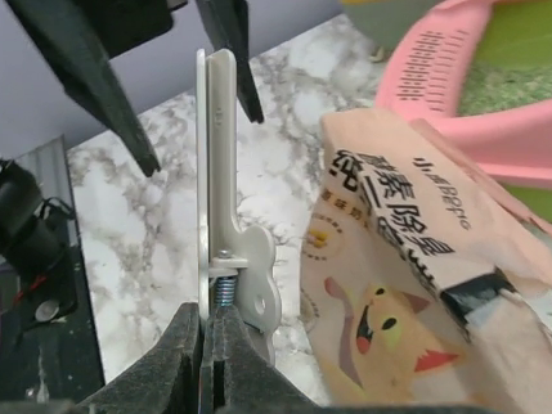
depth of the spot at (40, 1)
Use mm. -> ~176 mm
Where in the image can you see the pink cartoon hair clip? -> Not in the image
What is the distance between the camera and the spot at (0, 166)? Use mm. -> ~524 mm
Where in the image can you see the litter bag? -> (422, 273)
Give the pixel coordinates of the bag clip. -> (219, 157)
